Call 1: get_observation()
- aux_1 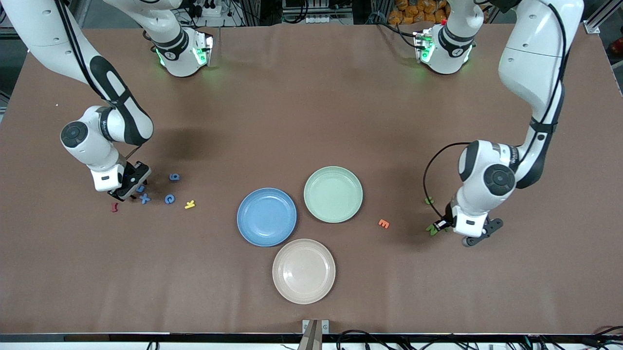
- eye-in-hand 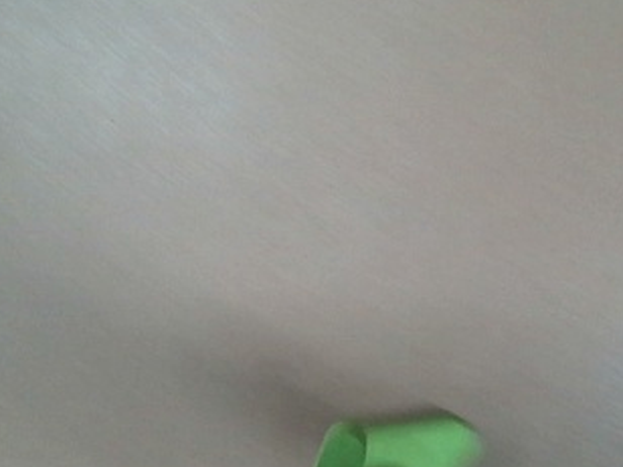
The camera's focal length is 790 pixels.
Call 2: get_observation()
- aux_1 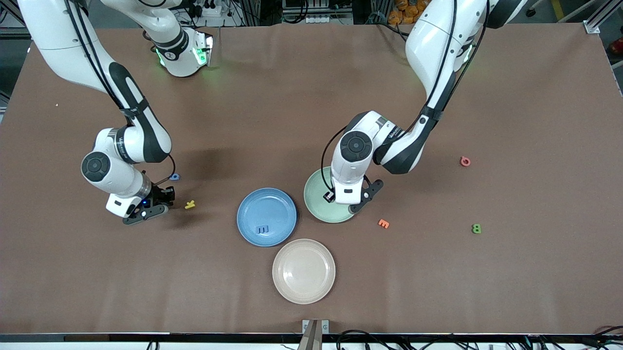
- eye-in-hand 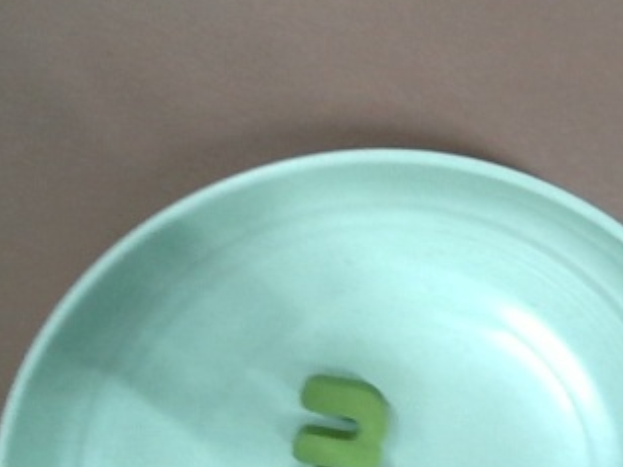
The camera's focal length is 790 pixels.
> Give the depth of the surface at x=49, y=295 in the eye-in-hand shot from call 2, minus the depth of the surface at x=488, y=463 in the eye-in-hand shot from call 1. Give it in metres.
0.032 meters
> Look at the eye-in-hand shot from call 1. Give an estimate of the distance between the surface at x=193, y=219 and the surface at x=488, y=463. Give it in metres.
0.093 meters
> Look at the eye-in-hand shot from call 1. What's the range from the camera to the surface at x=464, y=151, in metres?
0.188 meters
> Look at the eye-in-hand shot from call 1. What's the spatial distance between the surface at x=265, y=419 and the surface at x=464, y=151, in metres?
0.081 meters
